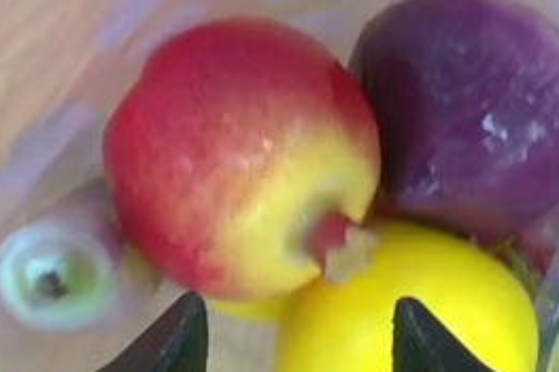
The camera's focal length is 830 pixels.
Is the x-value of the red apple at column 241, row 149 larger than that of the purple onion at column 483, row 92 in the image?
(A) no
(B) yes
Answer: (A) no
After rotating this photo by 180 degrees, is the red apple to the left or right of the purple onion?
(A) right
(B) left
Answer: (A) right
